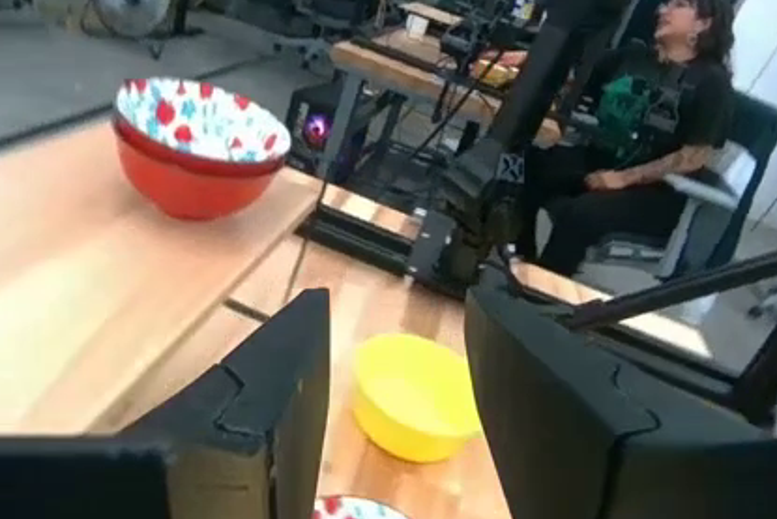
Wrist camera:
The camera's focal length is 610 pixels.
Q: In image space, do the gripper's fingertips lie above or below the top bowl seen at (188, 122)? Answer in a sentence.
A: The gripper's fingertips appear below the top bowl seen at (188, 122) in the picture.
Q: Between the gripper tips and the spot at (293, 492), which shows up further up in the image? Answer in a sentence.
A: In the image, the gripper tips appear further up.
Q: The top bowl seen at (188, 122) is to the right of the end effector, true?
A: no
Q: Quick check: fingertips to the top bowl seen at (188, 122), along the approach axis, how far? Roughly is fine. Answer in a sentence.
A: To be level with the top bowl seen at (188, 122), the gripper must still advance 34 centimetres.
